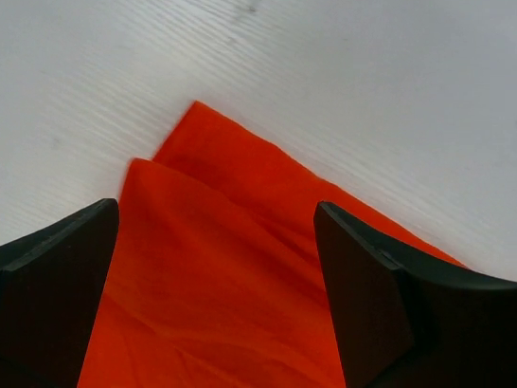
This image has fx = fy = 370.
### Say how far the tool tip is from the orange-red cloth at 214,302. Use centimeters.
10.9

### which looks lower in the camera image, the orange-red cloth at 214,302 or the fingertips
the orange-red cloth at 214,302

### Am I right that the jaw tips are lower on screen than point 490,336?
no

